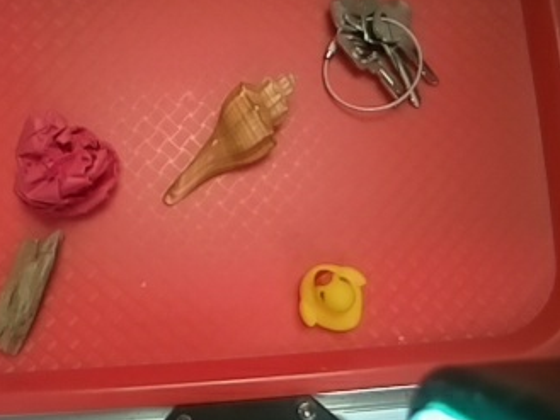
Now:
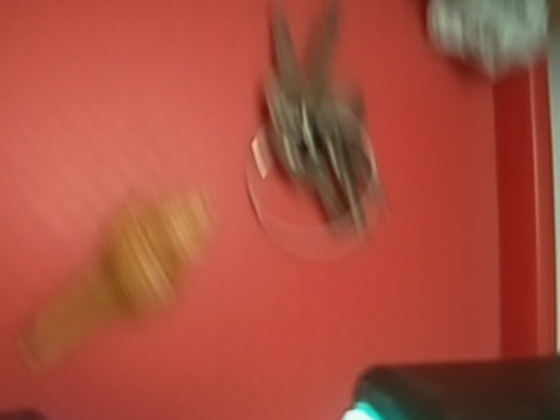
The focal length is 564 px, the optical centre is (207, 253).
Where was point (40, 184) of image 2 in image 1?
[175, 79]
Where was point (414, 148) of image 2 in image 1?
[453, 44]
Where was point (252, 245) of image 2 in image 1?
[328, 118]
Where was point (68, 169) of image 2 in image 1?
[194, 68]
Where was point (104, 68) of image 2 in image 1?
[216, 0]
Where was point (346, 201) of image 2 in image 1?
[399, 84]
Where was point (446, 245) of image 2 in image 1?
[486, 117]
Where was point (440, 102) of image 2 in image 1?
[472, 9]
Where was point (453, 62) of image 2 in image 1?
out of view
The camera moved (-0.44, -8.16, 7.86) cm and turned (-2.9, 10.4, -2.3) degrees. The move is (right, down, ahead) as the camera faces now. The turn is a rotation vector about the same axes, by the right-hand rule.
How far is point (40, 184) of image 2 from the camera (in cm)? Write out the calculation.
Same point in image 1: (175, 79)
Lens distortion: small
Corrected for the turn = (175, 79) rotated by (2.9, -10.4, 2.3) degrees = (77, 39)
Disparity in y = 39 - 184 = -145 px
Pixels from centre = 39 - 253 = -214 px
Depth = (focal length * move down - pixels from centre * move ahead) / disparity = (564 * (-8.16) - (-214) * 7.86) / (-145) = (-4602.24 - (-1682.04)) / (-145) = -2920.2 / (-145) = 20.1 cm
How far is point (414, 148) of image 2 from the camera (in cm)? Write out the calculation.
Same point in image 1: (453, 44)
Lens distortion: too large to triangulate
Depth ~ 23.8 cm
